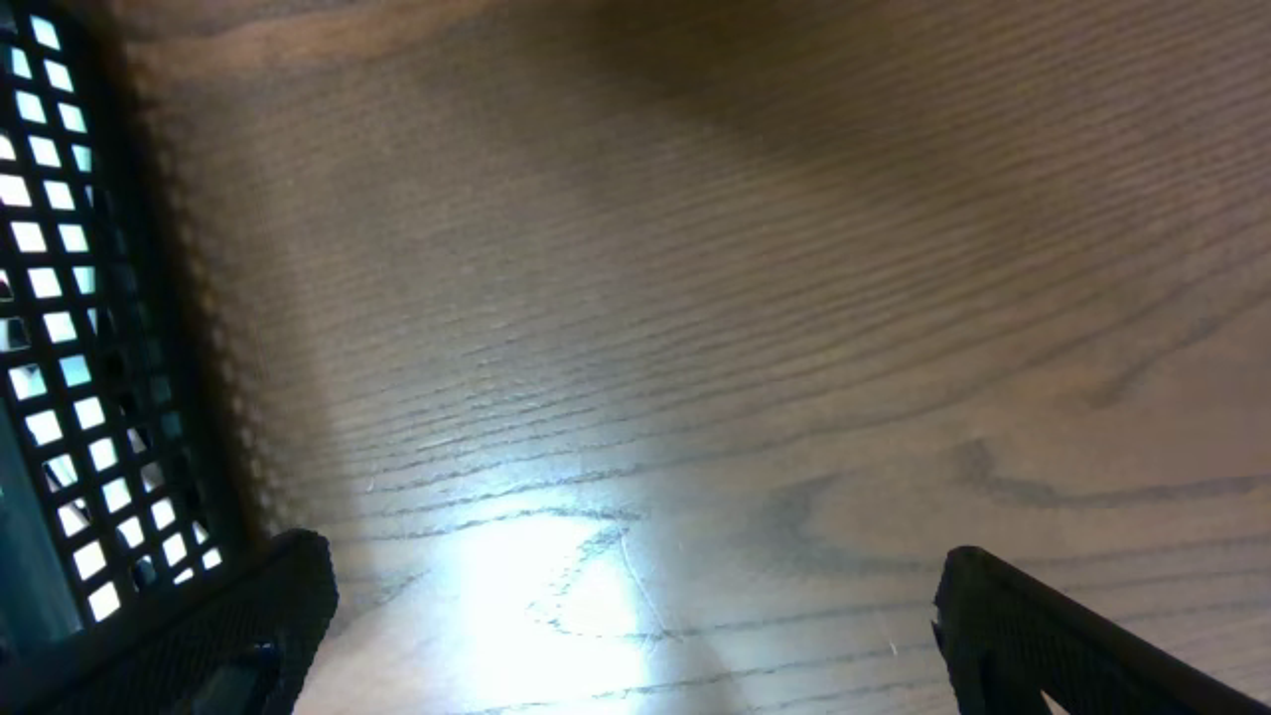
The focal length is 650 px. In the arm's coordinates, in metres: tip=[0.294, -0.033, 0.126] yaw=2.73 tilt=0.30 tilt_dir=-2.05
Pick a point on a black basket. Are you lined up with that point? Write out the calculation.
Black basket: pixel (122, 519)
Going straight down, the gripper lands at: (623, 400)
Offset right in the image ~ -0.142 m
Offset up in the image ~ -0.023 m
Image right, in the arm's axes = (cos(yaw), sin(yaw)) = (cos(2.73), sin(2.73)) = (-0.916, 0.400)
Image up, in the arm's axes = (-sin(yaw), cos(yaw)) = (-0.400, -0.916)
Move = offset right * image right + offset up * image up = -0.142 * (-0.916, 0.400) + (-0.023) * (-0.400, -0.916) = (0.139, -0.036) m
New position = tip + move = (0.294, -0.033) + (0.139, -0.036) = (0.433, -0.069) m
Distance to move = sqrt(0.139**2 + (-0.036)**2) = 0.144 m
Lined up (within 0.02 m)? 0.144 >= 0.02, so no
